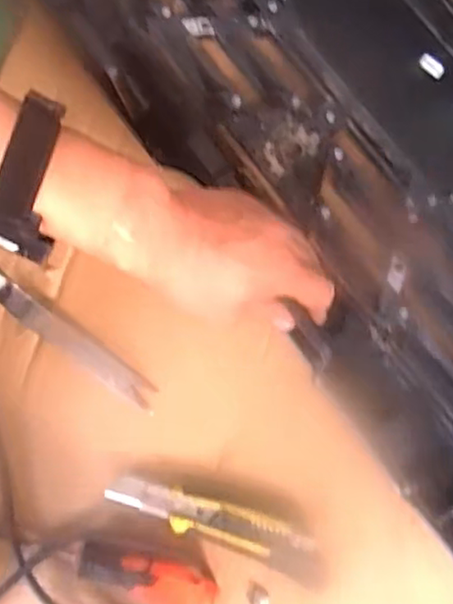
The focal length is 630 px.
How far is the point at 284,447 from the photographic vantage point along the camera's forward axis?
50.5 cm

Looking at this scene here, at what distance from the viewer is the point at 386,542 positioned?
49.6 centimetres

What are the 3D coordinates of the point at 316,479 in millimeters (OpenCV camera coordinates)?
(70, 135, 499)

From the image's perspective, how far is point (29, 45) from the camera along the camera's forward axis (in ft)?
1.617

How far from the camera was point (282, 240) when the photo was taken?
0.373 m

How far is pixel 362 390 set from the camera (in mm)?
505

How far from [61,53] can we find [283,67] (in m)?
0.183

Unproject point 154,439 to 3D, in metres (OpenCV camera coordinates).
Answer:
(-0.056, 0.106, 0.508)

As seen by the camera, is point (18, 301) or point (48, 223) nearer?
point (48, 223)

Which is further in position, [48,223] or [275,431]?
[275,431]

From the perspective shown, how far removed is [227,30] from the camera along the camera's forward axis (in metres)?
0.502

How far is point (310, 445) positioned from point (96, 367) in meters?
0.180

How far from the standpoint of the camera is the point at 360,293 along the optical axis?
0.495 metres

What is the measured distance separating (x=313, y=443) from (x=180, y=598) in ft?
0.476

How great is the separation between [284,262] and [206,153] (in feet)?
0.632

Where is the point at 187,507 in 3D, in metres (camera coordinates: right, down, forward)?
(-0.029, 0.153, 0.493)

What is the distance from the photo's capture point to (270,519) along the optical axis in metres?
0.492

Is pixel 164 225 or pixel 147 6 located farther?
pixel 147 6

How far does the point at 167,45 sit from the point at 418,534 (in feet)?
1.450

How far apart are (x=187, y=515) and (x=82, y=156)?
0.292m

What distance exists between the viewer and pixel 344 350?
0.505 m
